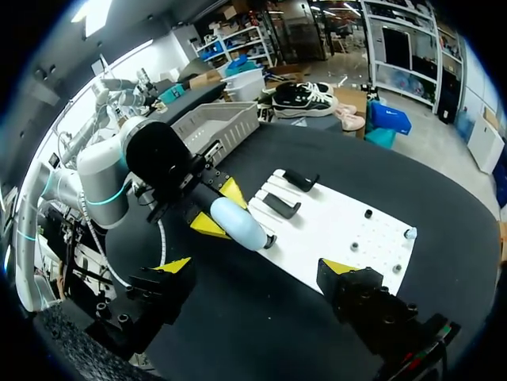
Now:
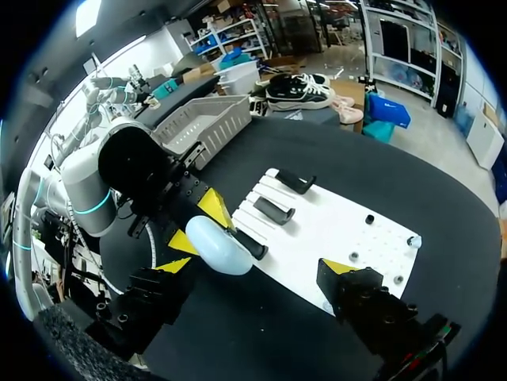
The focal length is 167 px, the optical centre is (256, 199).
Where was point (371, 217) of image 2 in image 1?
[370, 211]
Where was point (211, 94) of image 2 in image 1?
[218, 100]
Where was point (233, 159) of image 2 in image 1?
[242, 161]
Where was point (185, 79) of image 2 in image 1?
[192, 85]
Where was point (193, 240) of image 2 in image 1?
[219, 218]
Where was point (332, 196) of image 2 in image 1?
[334, 194]
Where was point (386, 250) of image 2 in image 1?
[384, 242]
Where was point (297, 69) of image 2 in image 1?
[301, 77]
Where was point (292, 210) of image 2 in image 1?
[298, 204]
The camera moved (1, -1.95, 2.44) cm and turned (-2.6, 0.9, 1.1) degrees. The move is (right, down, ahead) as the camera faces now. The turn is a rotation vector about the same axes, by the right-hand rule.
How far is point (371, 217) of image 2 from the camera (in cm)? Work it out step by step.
In image 1: (370, 211)
Lens distortion: too large to triangulate
Depth by eye ≈ 19.7 cm
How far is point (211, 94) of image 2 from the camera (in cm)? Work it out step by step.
In image 1: (218, 100)
Lens distortion: too large to triangulate
Depth by eye ≈ 118.4 cm
